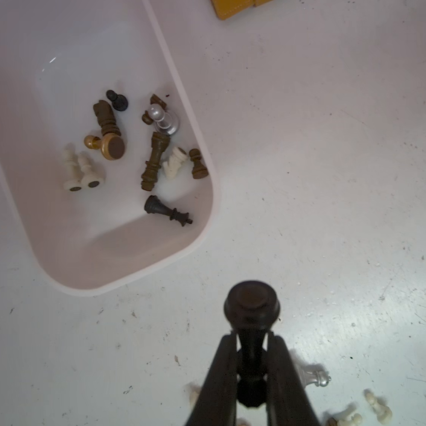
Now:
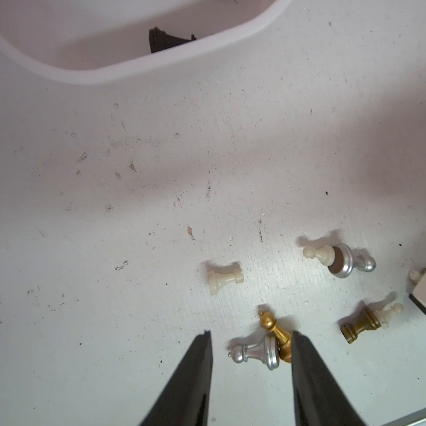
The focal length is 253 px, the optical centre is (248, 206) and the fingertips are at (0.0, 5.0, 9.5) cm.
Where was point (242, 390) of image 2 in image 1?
out of view
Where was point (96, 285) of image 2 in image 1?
[110, 407]
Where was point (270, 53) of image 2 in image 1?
[222, 224]
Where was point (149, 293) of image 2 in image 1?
[149, 412]
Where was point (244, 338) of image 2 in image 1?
out of view
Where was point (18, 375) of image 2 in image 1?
out of view
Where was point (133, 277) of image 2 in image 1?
[136, 399]
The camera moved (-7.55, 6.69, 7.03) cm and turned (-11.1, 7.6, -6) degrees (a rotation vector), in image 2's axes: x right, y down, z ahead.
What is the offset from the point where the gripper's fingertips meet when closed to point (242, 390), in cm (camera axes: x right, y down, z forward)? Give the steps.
Same point in image 1: out of view, so can't triangulate
Depth by eye ≈ 22.6 cm
Right of the camera ≈ -0.6 cm
Down from the camera ≈ 15.4 cm
From the fingertips = (right, down, depth) − fingertips = (-0.6, 15.4, 22.6) − (0.0, 5.0, 9.5) = (-0.6, 10.4, 13.1) cm
Between the fingers? no
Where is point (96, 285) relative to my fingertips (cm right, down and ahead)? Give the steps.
Same point in image 1: (110, 407)
Lens distortion: small, but non-square pixels can throw off triangulation
Depth by eye ≈ 20.0 cm
Right of the camera ≈ -12.1 cm
Down from the camera ≈ 5.9 cm
From the fingertips = (right, down, depth) − fingertips = (-12.1, 5.9, 20.0) − (0.0, 5.0, 9.5) = (-12.1, 0.9, 10.5) cm
Between the fingers? no
